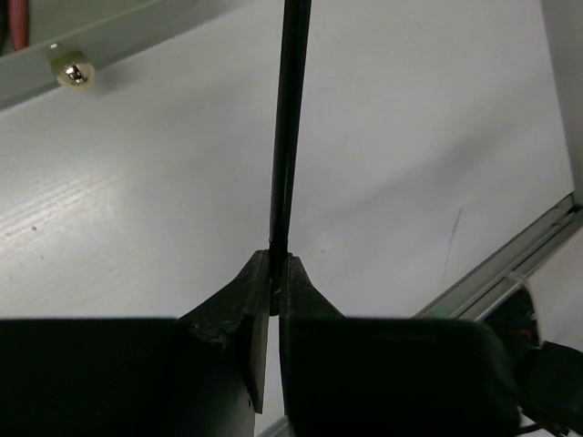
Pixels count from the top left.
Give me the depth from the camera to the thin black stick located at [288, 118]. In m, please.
0.111 m.
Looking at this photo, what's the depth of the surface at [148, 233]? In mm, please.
296 mm.
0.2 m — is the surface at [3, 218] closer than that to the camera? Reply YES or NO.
NO.
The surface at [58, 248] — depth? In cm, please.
27.1 cm.
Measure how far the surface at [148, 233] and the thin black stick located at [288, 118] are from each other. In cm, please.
22.4 cm.
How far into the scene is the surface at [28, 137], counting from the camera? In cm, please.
25.5 cm.
